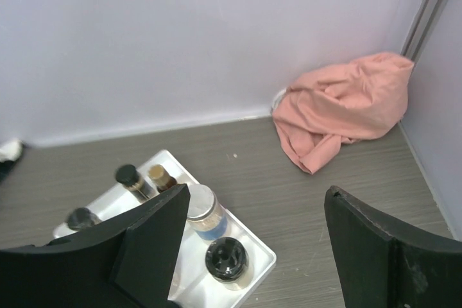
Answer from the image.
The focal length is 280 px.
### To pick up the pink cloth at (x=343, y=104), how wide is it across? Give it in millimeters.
My estimate is 177 mm.

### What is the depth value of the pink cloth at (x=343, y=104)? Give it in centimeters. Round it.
Estimated at 53 cm.

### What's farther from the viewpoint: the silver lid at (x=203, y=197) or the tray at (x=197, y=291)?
The tray.

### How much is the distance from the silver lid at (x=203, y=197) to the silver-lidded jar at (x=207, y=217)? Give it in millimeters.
Somewhere around 32 mm.

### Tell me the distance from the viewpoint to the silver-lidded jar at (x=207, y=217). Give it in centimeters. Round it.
Close to 42 cm.

